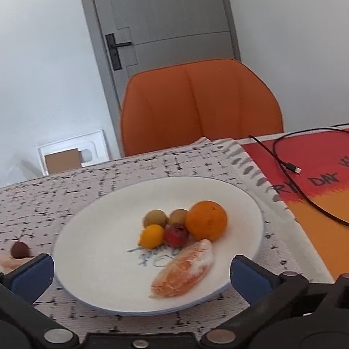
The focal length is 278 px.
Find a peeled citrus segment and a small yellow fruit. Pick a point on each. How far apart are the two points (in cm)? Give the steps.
Peeled citrus segment: pixel (182, 274), depth ≈ 21.8 cm
Small yellow fruit: pixel (151, 236), depth ≈ 27.8 cm
Difference in the image plane ≈ 3.2 cm
Depth difference = 27.8 - 21.8 = 6.0 cm
Distance = sqrt(difference in the image plane^2 + depth difference^2) = sqrt(3.2^2 + 6.0^2) = 6.8 cm
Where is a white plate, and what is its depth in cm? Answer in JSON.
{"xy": [103, 278], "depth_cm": 25.9}
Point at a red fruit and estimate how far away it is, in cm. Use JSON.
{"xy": [176, 235], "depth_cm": 26.9}
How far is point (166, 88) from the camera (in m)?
0.774
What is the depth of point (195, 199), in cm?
32.1
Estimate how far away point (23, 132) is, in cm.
175.5
